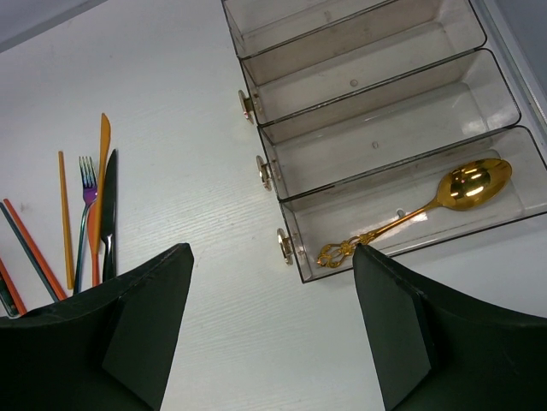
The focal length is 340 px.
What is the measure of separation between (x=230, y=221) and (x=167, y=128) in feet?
0.486

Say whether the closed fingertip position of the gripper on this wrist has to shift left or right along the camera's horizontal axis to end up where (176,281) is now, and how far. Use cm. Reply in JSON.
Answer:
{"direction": "left", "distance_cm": 3.6}

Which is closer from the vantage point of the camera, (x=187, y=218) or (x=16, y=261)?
(x=187, y=218)

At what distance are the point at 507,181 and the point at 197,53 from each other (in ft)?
1.252

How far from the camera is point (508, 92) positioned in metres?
0.305

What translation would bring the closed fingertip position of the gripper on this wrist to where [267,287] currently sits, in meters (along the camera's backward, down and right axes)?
(-0.220, 0.070, -0.003)

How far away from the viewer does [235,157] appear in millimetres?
401

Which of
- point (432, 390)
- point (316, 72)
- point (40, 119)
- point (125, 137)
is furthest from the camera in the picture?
point (40, 119)

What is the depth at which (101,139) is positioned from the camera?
0.447 m

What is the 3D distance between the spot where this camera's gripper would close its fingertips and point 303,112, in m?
0.217

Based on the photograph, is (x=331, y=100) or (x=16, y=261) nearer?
(x=331, y=100)

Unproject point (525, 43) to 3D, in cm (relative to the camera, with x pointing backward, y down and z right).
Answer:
(-37.0, -17.9, 28.3)

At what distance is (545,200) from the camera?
0.315 meters

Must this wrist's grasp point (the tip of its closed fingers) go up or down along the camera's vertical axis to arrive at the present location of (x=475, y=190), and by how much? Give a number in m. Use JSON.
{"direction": "up", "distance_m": 0.033}

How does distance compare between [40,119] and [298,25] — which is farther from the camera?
[40,119]

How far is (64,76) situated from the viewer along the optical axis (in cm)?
47.7

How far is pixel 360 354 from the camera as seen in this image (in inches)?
13.31

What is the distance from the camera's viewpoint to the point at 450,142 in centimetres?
35.0

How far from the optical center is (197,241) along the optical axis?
39.5cm

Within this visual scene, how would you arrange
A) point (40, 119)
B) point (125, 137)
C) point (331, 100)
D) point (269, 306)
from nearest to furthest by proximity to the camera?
point (331, 100), point (269, 306), point (125, 137), point (40, 119)

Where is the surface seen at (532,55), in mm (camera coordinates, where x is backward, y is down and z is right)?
(-365, -163, 286)

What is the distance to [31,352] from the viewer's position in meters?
0.053

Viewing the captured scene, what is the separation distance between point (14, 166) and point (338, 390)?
51.2 cm

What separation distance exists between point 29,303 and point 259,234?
0.320 m

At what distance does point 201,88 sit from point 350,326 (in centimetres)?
33.1

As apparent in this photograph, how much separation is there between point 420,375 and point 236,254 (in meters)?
0.312

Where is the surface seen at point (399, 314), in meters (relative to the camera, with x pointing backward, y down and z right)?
(-0.093, 0.031, 0.036)
